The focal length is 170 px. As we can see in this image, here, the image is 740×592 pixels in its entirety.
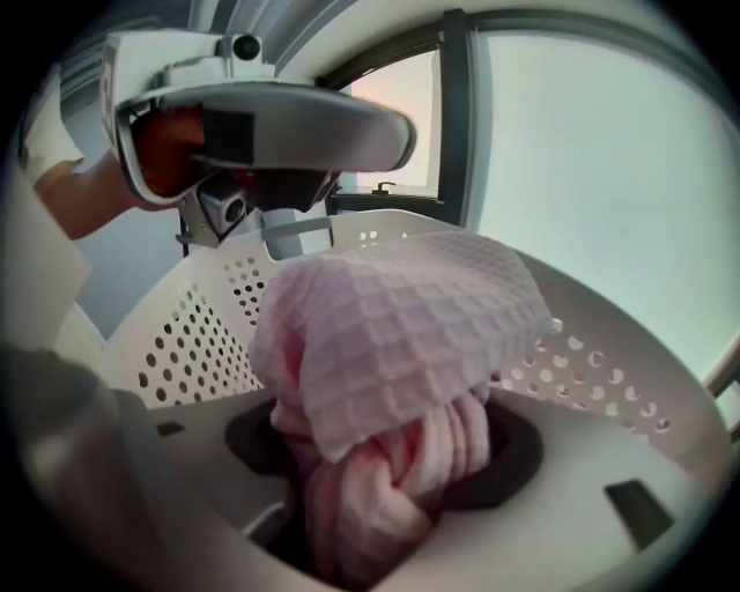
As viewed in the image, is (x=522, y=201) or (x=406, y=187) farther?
(x=406, y=187)

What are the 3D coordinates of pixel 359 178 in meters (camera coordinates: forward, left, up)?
(1.028, 0.085, 0.767)

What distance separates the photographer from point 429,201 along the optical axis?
2.339 ft

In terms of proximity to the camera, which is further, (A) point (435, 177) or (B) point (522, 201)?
(A) point (435, 177)

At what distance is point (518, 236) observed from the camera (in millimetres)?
587

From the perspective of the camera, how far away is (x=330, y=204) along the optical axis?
3.914 ft

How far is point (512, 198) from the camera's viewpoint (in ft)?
1.759

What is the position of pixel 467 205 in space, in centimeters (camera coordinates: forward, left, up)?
(61.5, -39.1, 36.5)

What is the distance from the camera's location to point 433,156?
638mm

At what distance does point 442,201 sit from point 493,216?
0.234m

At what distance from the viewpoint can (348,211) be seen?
1.137 meters

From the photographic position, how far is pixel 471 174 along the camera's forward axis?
1.779 feet

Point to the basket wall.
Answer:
(198,337)

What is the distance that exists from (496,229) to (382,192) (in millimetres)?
636

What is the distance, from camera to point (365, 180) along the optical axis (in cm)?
99.4

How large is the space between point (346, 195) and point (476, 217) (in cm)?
82.5

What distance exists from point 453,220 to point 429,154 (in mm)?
334
